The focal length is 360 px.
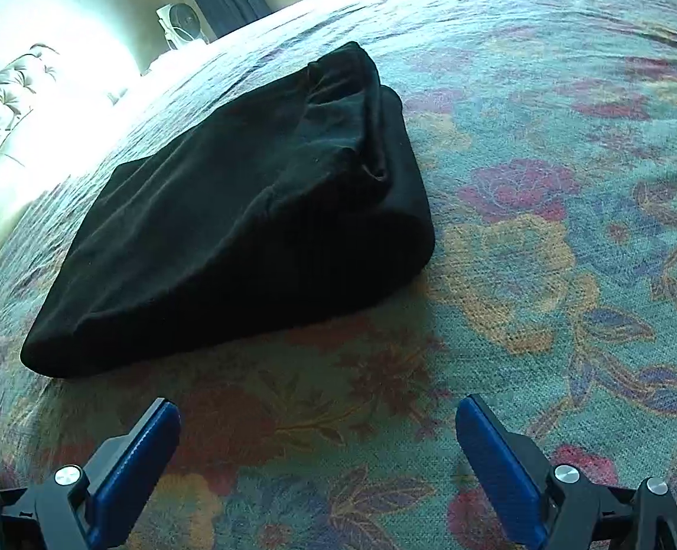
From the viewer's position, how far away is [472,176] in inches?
7.63

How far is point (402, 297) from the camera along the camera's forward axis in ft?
0.53

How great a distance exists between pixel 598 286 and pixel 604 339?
2.5 centimetres

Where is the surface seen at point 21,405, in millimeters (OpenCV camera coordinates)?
(-302, 119, 231)

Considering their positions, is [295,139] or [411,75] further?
[411,75]

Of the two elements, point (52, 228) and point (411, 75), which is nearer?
point (411, 75)

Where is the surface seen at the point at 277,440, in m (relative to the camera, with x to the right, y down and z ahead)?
(-0.025, 0.068, 0.138)

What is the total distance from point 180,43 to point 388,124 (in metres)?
2.67

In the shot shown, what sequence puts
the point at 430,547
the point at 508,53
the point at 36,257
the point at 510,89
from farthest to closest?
the point at 36,257
the point at 508,53
the point at 510,89
the point at 430,547

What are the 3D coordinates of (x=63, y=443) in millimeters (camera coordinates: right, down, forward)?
(-191, 115, 179)

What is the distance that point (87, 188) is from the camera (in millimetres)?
568

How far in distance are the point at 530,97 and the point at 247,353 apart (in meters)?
0.26

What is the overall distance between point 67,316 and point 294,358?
0.502 feet

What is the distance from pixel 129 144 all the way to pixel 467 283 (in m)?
0.73

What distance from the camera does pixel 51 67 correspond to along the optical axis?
1018mm

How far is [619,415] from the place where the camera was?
0.09 m

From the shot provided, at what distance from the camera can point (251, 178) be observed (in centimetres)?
18.7

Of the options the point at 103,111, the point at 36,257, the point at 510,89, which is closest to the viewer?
the point at 510,89

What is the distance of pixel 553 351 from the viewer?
0.12 metres

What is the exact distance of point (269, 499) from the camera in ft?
0.40

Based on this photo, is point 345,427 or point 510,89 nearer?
point 345,427

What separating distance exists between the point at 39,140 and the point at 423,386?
4.924 ft

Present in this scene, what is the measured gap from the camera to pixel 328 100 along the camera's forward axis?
0.20m
